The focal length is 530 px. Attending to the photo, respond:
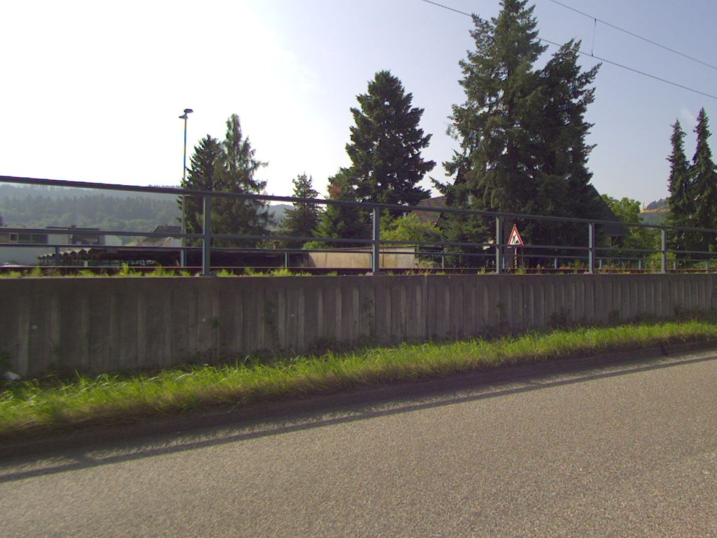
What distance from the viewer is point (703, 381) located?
6387 millimetres

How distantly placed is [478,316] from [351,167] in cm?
5995

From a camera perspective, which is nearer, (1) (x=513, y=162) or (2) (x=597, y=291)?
(2) (x=597, y=291)

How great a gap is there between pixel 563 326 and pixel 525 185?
75.3 ft

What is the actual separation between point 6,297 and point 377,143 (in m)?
61.6

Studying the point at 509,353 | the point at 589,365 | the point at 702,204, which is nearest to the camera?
the point at 509,353

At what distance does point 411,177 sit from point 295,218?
17994 millimetres

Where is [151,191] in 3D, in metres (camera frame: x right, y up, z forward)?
(-2.37, 0.86, 6.31)

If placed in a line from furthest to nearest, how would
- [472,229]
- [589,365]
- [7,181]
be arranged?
[472,229]
[589,365]
[7,181]

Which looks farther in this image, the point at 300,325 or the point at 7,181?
the point at 300,325

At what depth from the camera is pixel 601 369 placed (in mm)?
6931

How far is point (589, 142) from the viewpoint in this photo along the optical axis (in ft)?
108

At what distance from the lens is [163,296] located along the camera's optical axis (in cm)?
621

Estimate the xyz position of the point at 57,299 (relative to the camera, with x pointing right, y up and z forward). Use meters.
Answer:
(-3.10, -0.30, 5.76)

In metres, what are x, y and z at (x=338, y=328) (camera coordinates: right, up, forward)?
(-0.26, -0.76, 7.21)

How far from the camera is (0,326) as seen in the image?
5576mm

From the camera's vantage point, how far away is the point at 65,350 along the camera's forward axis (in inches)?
228

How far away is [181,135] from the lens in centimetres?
2299

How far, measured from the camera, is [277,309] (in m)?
6.90

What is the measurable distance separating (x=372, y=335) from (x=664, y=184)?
5042 centimetres

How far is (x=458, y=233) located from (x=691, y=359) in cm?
2477

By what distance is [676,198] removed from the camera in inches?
1840
